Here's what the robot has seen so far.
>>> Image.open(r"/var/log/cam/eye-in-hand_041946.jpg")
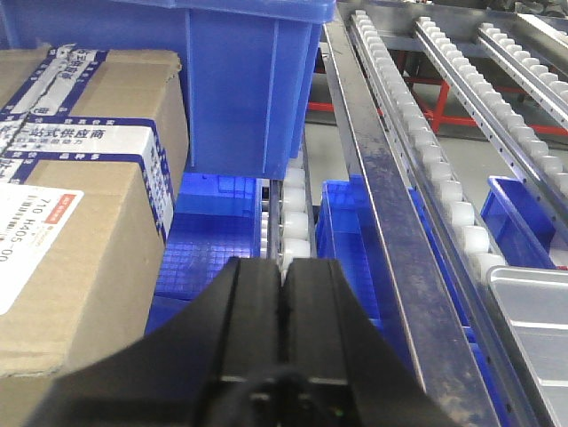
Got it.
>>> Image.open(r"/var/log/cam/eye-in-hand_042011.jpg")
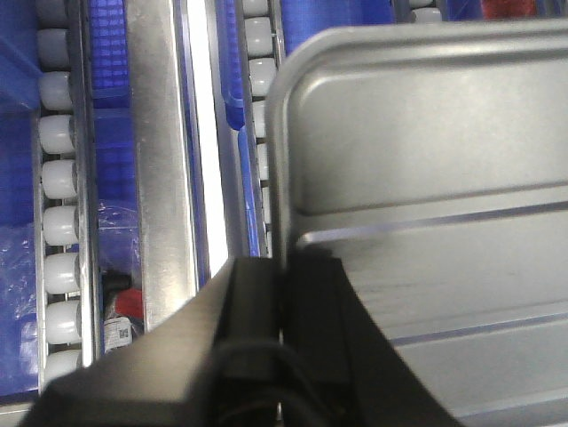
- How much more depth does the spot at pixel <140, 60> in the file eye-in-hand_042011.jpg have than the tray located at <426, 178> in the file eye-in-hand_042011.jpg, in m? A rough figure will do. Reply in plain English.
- 0.17 m more distance.
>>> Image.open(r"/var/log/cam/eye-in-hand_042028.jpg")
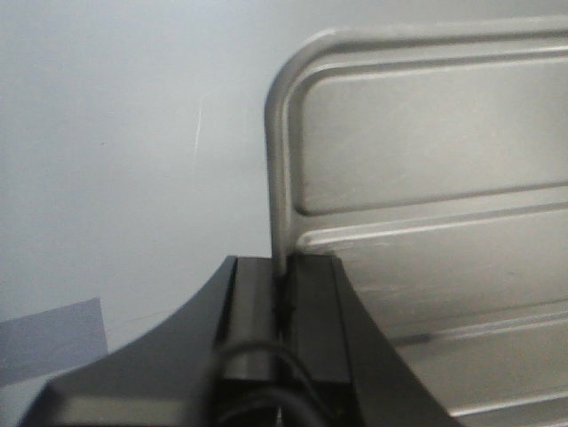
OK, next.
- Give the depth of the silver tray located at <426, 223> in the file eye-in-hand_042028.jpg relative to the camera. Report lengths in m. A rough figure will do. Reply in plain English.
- The depth is 0.13 m.
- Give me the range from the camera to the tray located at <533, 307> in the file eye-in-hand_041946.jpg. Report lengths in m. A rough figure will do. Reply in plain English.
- Depth: 0.33 m.
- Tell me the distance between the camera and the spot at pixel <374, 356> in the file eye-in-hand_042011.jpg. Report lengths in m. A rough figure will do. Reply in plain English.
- Approximately 0.08 m.
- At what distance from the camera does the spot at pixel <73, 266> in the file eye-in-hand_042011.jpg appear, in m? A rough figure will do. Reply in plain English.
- 0.32 m or so.
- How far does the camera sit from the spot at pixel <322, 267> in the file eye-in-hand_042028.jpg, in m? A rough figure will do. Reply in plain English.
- Looks like 0.11 m.
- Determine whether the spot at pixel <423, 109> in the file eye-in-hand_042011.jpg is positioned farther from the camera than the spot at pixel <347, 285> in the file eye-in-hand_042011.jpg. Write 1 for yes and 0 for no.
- 1
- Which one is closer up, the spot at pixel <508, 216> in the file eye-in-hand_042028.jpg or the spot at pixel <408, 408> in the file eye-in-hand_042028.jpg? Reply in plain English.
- Should be the spot at pixel <408, 408> in the file eye-in-hand_042028.jpg.
